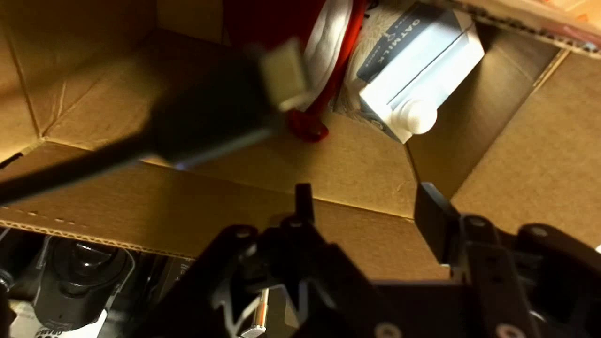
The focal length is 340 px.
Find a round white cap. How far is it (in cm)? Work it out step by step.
Pixel: (416, 116)
Edges: (401, 106), (433, 124)
Size in pixels = sqrt((433 - 401)^2 + (124 - 106)^2) = 37 px
Actual size ≈ 2.7 cm
Distance = focal length * actual size / size in pixels = 340 * 2.7 / 37 = 24.8 cm
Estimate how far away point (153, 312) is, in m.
0.085
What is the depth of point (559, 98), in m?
0.198
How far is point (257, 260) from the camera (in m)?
0.114
